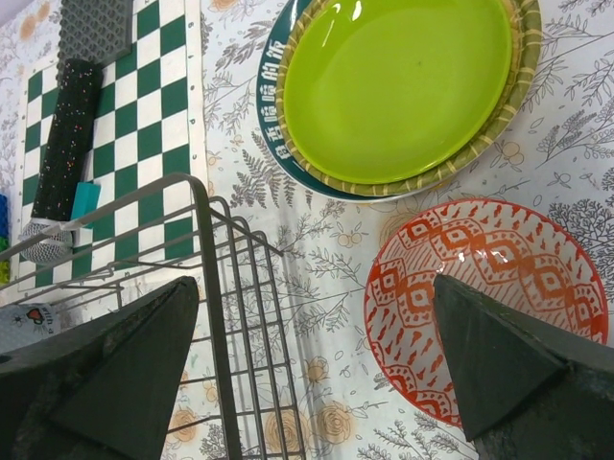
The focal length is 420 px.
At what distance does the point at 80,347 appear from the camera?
8.4cm

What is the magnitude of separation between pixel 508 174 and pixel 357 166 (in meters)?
0.097

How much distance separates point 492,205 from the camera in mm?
212

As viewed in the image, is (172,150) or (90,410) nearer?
(90,410)

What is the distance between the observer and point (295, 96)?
12.00 inches

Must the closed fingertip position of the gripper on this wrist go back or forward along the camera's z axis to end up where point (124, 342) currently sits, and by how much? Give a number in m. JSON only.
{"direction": "back", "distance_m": 0.054}

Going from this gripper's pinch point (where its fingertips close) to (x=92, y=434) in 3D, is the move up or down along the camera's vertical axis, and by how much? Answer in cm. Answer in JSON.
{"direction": "down", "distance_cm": 2.1}

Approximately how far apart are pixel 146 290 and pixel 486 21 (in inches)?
14.22

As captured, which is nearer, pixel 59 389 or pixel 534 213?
pixel 59 389

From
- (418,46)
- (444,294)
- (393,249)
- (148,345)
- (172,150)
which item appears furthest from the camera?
(172,150)

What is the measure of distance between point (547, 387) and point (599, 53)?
25.6 cm

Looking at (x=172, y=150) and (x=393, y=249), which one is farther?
(x=172, y=150)

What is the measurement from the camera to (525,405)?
0.083m

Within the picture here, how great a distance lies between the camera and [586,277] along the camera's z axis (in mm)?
192

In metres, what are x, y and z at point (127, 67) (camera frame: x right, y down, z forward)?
(-0.204, -0.185, 0.475)

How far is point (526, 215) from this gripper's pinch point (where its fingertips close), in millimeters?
123

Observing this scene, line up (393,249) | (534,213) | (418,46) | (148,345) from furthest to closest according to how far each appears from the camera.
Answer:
(418,46) > (393,249) > (534,213) > (148,345)

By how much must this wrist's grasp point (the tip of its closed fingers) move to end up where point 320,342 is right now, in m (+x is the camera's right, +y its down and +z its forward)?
(0.008, 0.064, 0.160)

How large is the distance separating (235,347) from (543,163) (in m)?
0.266

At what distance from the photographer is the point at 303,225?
0.331 meters

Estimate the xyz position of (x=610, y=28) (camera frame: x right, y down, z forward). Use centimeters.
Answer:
(18.3, -12.2, 24.5)

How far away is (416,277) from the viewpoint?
26.1cm

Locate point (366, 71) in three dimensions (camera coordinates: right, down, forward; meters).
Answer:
(0.041, -0.109, 0.285)

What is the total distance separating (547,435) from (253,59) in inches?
14.83

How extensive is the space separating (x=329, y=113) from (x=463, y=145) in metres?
0.101

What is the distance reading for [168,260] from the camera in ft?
1.304

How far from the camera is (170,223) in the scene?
40.4 cm
